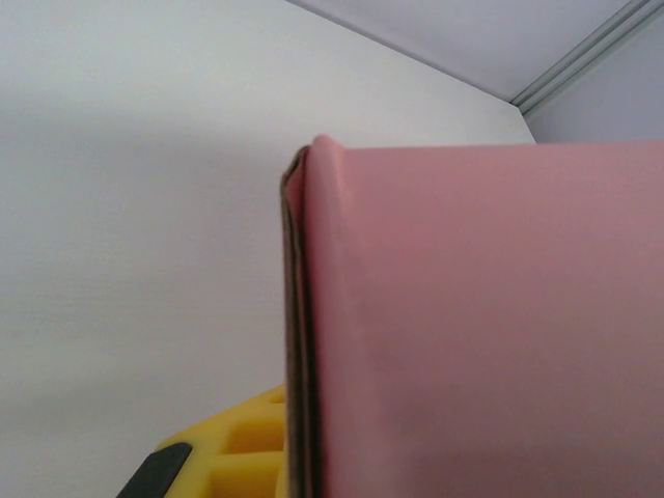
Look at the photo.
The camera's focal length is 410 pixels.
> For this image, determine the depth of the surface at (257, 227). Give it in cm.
The surface at (257, 227) sits about 29.6cm away.
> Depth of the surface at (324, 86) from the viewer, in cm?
Roughly 42.1cm.
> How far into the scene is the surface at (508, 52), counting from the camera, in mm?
It's roughly 657mm from the lens.
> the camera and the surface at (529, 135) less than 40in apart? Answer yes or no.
Yes
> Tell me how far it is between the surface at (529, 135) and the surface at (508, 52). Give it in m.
About 0.139m.
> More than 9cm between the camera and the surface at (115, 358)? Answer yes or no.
Yes
